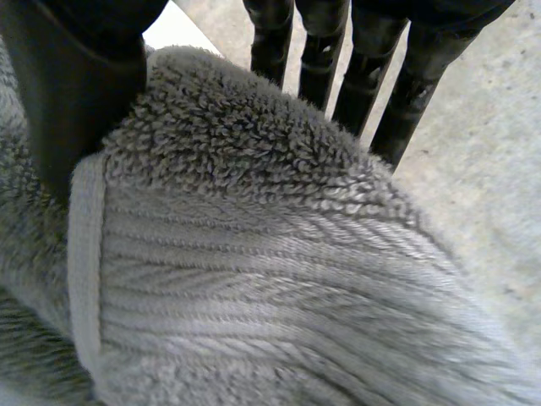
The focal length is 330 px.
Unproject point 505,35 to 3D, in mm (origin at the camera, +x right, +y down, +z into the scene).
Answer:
(400, -278, 555)

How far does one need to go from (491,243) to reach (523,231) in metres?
0.051

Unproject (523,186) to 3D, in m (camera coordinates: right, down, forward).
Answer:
(0.433, -0.023, 0.558)

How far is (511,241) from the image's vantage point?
570mm

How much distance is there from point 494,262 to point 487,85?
1.018ft

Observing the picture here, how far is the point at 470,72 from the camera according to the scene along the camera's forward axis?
1.901 ft

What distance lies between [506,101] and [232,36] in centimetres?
57.4

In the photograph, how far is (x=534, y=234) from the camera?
21.90 inches

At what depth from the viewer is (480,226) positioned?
58.8 centimetres

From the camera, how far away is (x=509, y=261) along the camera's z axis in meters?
0.574

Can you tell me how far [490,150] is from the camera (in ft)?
1.884

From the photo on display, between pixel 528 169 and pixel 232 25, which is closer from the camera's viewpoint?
pixel 528 169

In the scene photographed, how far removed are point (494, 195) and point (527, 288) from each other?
16.8 cm

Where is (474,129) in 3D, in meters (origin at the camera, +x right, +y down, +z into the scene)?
(0.365, -0.124, 0.582)

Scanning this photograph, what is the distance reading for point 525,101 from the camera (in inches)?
21.63

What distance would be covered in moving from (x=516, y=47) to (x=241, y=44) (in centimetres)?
53.0

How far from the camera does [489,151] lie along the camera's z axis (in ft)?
1.886

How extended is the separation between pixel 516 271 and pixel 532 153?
20.3 centimetres

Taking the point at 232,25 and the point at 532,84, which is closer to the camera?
the point at 532,84

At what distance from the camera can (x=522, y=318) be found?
571 mm
